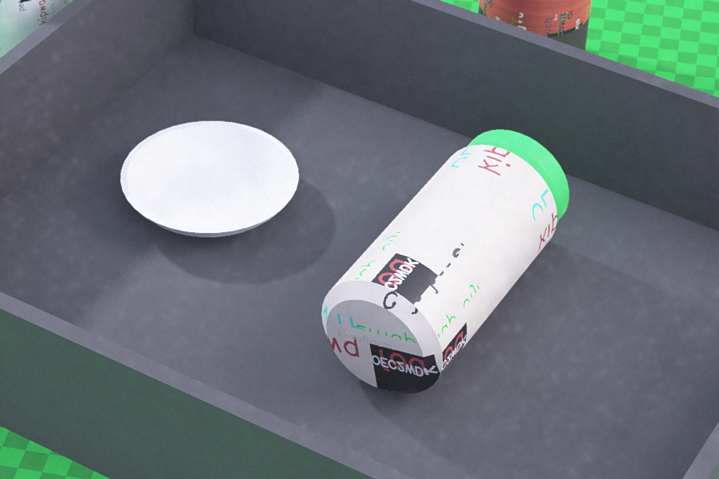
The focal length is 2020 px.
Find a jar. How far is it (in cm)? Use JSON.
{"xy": [446, 262], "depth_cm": 89.1}
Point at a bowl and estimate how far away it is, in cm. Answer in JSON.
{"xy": [209, 178], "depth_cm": 101.7}
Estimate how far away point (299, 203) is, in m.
1.010
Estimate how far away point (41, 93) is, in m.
1.003
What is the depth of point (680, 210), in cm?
100.9
